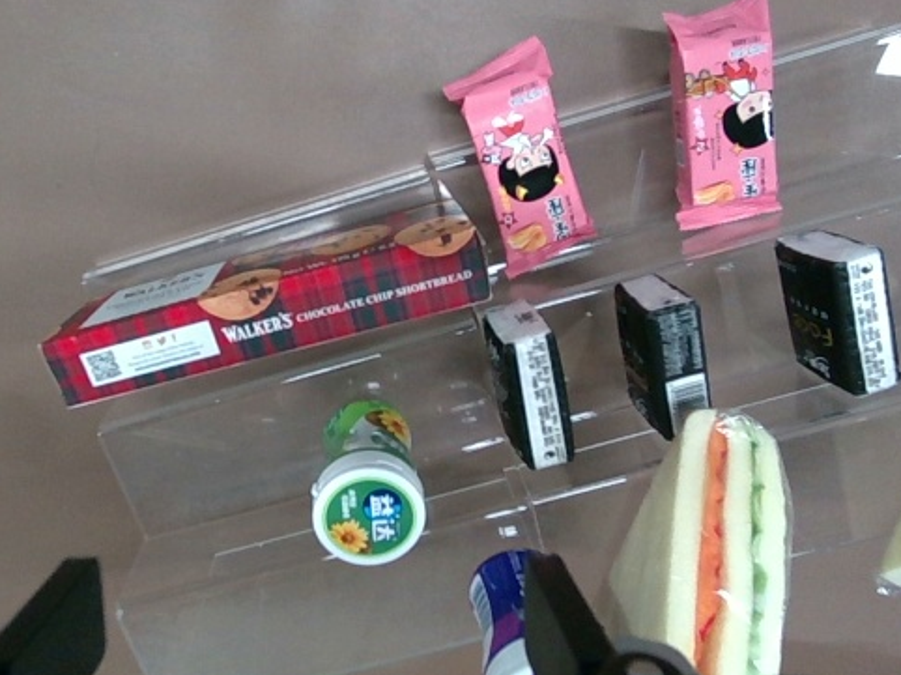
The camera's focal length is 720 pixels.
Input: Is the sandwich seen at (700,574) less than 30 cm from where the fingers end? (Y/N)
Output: Y
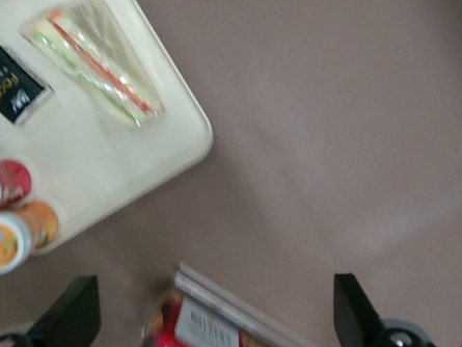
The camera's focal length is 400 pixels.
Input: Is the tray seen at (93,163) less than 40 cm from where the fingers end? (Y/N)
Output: Y
